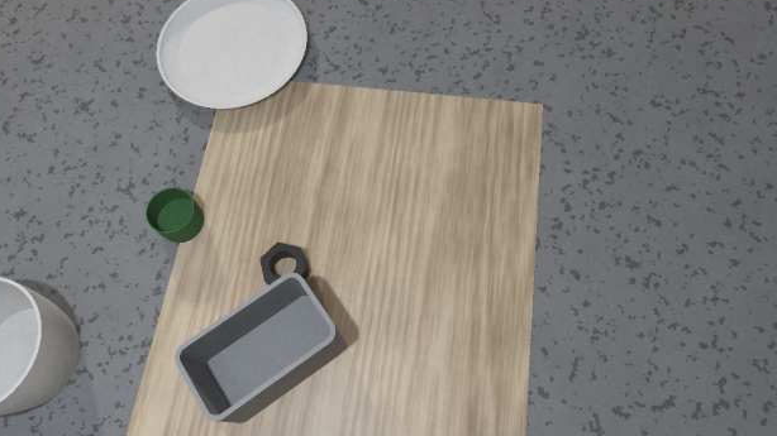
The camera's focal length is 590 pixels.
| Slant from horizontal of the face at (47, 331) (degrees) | 89 |
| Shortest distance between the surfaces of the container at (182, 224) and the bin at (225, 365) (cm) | 10.6 |
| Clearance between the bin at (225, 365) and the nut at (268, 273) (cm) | 0.5 |
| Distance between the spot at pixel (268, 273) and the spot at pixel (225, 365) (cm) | 8.9 |
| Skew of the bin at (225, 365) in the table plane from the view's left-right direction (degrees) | 36 |
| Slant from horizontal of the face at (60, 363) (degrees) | 83 |
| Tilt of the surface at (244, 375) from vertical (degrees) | 90 |
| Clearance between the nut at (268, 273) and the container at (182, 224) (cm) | 7.4 |
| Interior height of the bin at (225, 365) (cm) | 6.5 |
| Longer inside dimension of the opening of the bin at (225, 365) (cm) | 11.0 |
